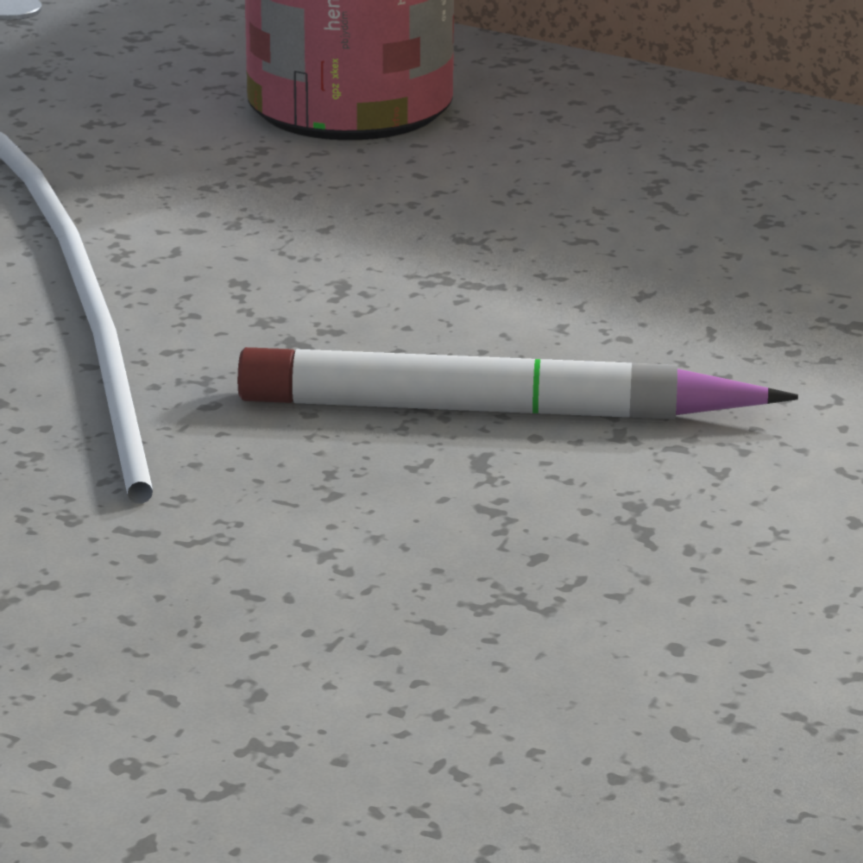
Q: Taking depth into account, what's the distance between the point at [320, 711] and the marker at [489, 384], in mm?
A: 142 mm.
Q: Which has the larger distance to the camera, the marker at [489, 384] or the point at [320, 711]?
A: The marker at [489, 384].
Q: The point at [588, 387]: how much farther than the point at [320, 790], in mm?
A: 141 mm.
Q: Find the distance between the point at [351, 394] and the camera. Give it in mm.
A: 722 mm.
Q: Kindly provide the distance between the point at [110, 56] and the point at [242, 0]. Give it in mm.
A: 72 mm.
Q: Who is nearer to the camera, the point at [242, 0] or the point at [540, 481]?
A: The point at [540, 481].
